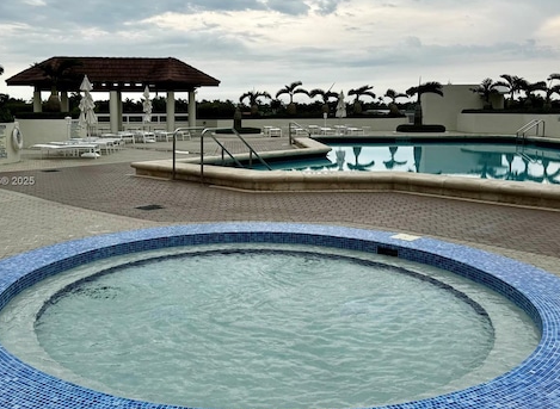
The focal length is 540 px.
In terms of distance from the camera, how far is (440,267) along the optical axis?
641cm

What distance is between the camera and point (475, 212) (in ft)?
30.5

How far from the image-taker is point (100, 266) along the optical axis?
6386 mm

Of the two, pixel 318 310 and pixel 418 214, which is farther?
pixel 418 214

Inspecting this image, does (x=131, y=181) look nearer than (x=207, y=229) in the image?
No

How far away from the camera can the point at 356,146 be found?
26573 mm

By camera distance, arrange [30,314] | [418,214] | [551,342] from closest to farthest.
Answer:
[551,342] < [30,314] < [418,214]

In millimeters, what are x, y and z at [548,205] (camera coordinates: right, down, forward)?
(4705, 14, 9578)

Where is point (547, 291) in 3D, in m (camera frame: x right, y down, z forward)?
(2.55, 0.83, 5.24)

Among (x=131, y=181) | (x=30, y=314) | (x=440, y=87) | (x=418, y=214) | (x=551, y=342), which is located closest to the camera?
(x=551, y=342)

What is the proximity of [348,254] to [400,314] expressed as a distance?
1.77m

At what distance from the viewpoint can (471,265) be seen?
6.07 meters

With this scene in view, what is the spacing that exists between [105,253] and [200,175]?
5831 mm

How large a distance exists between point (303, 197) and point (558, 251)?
200 inches

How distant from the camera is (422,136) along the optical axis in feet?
93.6

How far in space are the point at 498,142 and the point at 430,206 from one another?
19.7 metres

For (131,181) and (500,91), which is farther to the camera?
(500,91)

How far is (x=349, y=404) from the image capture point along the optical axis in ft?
12.3

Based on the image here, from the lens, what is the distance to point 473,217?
8.91 m

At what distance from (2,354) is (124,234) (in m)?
3.65

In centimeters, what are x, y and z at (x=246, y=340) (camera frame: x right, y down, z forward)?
(-29, 118, 471)

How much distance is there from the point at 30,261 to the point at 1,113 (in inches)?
537

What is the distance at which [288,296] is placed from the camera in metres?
5.70
